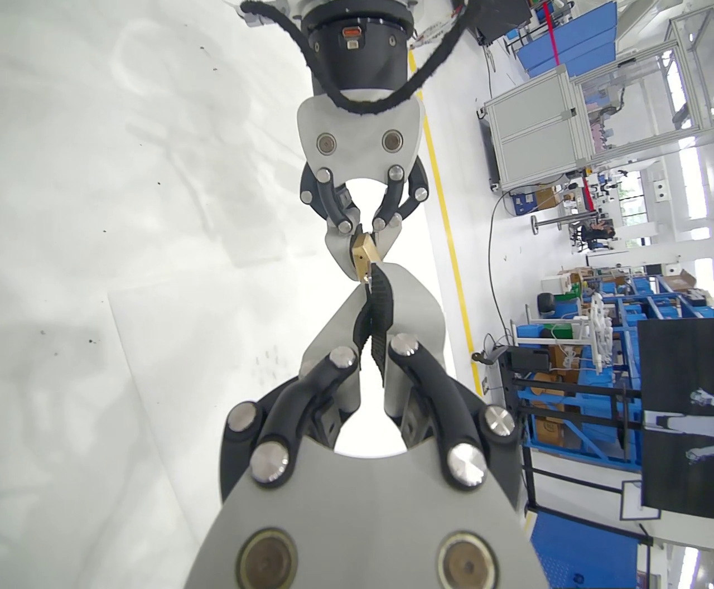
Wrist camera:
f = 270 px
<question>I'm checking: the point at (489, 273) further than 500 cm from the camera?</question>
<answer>no</answer>
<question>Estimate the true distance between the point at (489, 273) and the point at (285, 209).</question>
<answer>268 cm</answer>
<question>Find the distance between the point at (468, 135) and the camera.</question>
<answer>265 cm</answer>
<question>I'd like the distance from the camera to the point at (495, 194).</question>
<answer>302 cm</answer>
